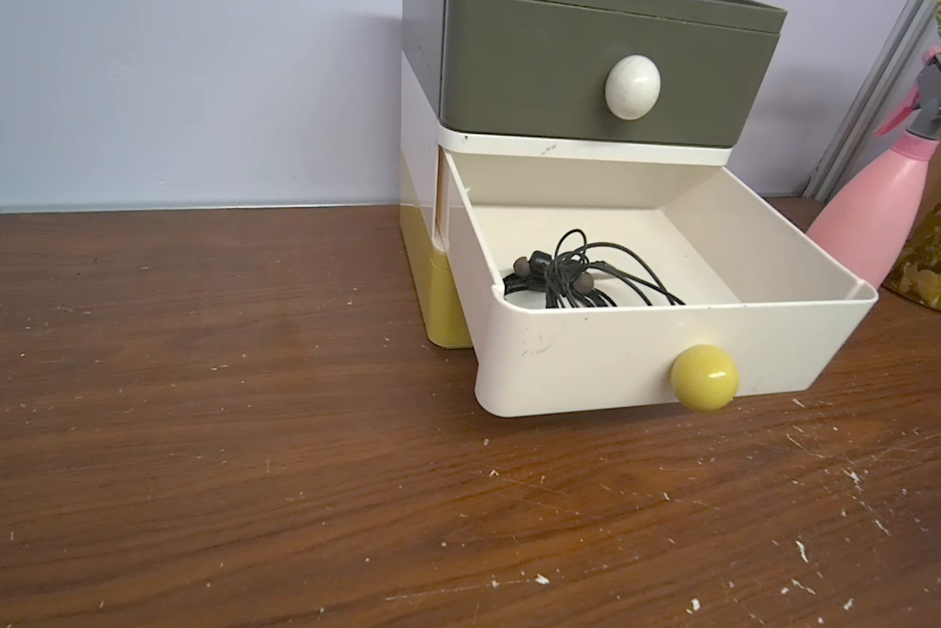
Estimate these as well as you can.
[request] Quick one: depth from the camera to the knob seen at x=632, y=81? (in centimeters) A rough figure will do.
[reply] around 27 cm
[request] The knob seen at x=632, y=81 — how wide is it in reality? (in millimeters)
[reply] around 29 mm
